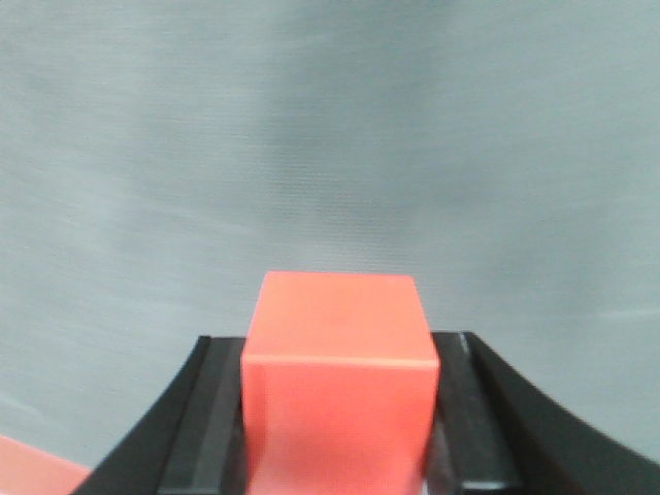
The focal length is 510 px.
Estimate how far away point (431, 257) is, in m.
0.190
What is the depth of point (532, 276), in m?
0.189
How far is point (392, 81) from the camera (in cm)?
18.2
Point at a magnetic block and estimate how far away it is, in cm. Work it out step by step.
Pixel: (340, 361)
Opposite edges: (242, 383), (436, 383)
Apparent size = 436 - 242 = 194 px
Real size: about 3.4 cm
Depth = focal length * real size / apparent size = 510 * 3.4 / 194 = 8.9 cm
